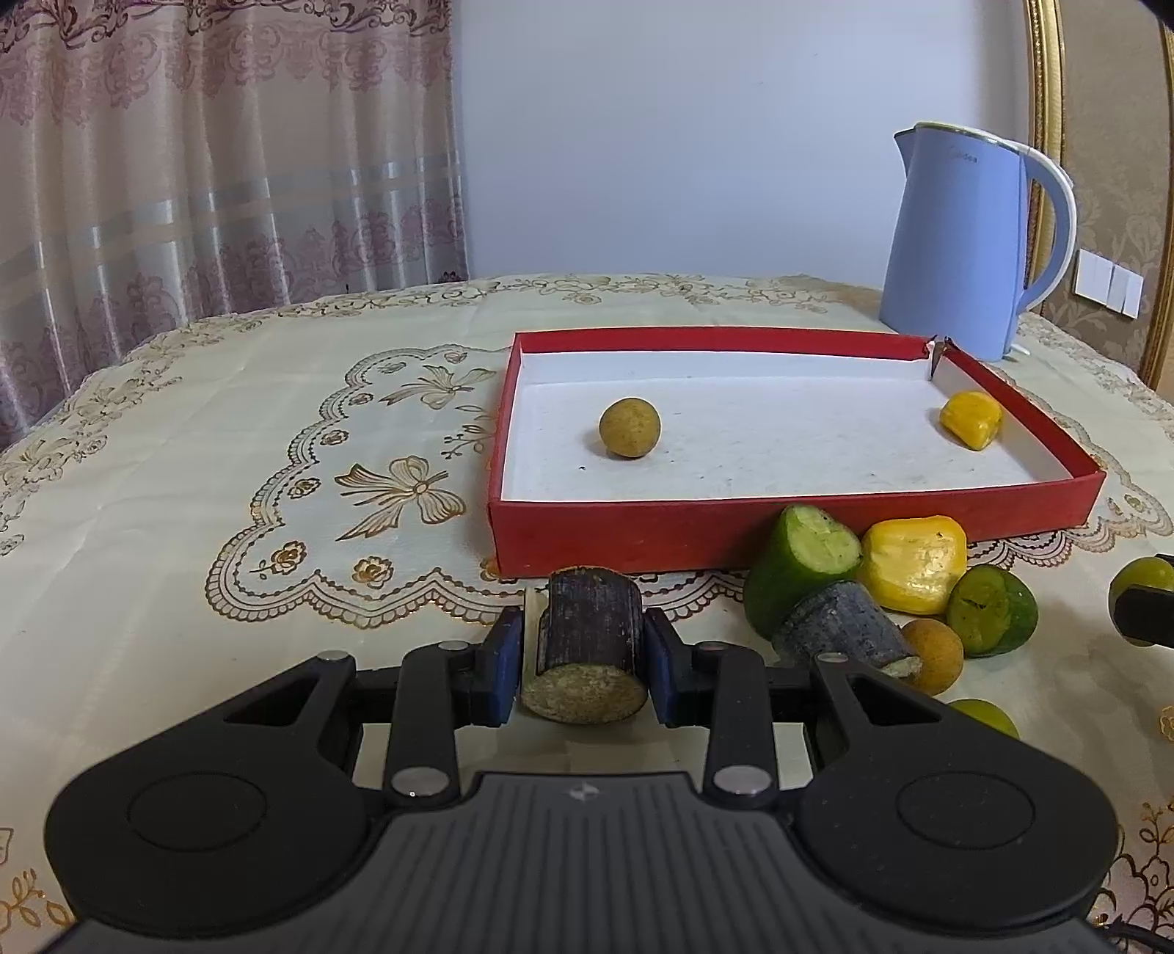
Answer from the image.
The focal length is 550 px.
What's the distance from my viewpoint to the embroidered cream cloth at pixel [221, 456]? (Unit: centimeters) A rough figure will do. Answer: 28 centimeters
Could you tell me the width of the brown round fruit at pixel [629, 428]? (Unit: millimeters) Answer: 29 millimeters
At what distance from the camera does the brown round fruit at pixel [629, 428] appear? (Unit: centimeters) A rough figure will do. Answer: 25 centimeters
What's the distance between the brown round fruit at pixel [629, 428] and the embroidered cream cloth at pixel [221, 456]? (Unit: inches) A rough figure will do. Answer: 10 inches
